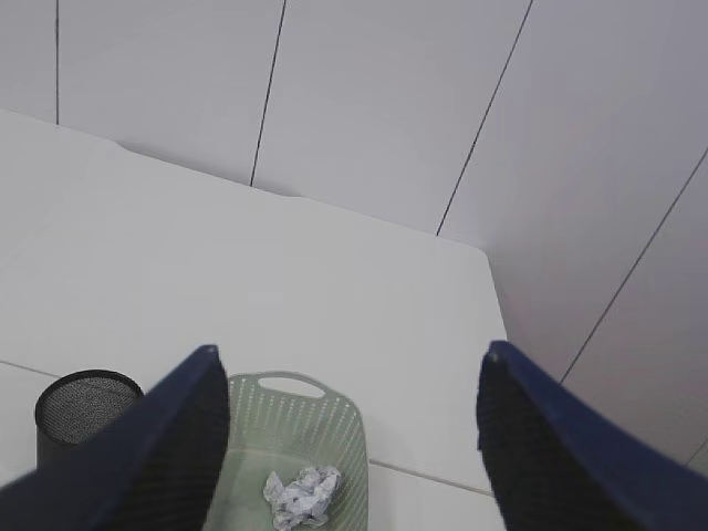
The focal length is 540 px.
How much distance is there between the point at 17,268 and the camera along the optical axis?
2.366 ft

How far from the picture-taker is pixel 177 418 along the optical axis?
88mm

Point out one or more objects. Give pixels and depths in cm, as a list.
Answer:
- basket [332, 427]: 56.3 cm

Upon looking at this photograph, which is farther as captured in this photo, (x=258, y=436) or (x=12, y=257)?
(x=12, y=257)

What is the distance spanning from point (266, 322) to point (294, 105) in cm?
44.2

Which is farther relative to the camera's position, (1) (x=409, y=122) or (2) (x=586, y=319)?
(2) (x=586, y=319)

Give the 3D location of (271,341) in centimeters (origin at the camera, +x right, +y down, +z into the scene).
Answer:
(-11.3, 13.1, 72.7)

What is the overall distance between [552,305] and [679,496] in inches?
46.28

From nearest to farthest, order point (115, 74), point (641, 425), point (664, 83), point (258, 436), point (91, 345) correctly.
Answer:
point (258, 436) → point (91, 345) → point (664, 83) → point (115, 74) → point (641, 425)

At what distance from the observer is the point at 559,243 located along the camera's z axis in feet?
3.579

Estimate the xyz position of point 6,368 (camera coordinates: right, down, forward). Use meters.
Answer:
(-0.376, 0.135, 0.588)

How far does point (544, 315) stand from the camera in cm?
118.8

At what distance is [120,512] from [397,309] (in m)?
0.804

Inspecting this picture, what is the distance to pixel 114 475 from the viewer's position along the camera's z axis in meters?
0.071

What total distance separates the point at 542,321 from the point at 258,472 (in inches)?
32.29

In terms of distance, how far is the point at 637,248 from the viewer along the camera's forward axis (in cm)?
107.3

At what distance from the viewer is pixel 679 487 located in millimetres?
67

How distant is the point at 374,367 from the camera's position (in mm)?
735
